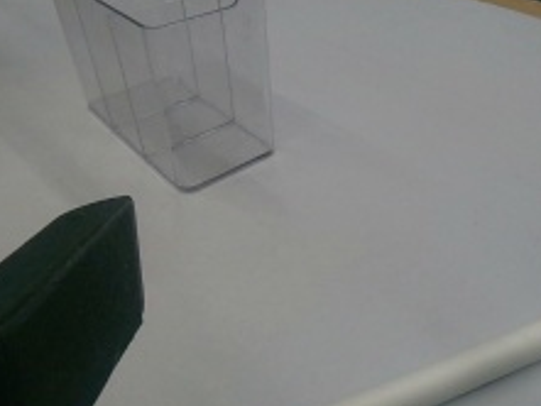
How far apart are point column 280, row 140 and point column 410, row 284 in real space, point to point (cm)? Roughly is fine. The real-world distance between point column 280, row 140 and point column 410, row 284 is approximately 12 cm.
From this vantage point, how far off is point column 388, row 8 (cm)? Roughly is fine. From the viewpoint of this photo, point column 388, row 8 is 47 cm away.
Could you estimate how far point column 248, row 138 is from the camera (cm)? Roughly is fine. The range from the camera to point column 248, row 138 is 28 cm.
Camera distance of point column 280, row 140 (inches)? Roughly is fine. The estimated depth of point column 280, row 140 from the camera is 12 in.
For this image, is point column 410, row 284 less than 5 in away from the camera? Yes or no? no
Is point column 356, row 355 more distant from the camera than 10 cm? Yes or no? yes
